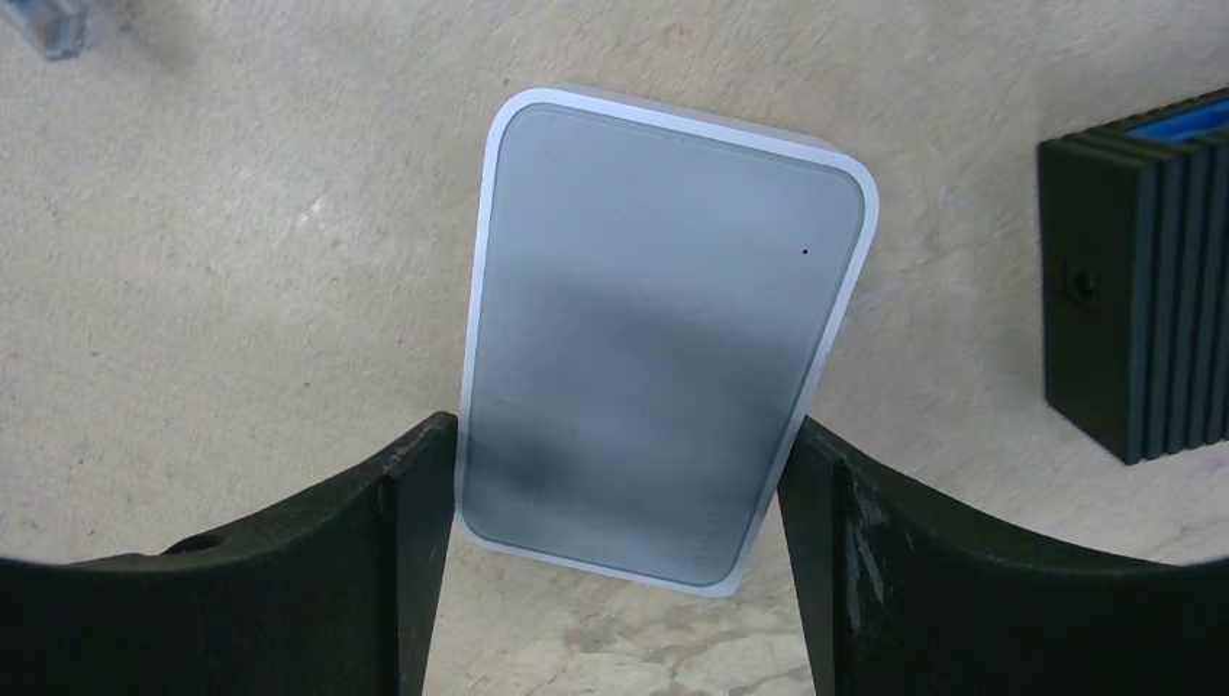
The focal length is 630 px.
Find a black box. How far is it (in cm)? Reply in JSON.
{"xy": [1132, 177], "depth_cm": 11.2}
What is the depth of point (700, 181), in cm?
11.1
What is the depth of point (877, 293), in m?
0.144
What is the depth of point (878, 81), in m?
0.124
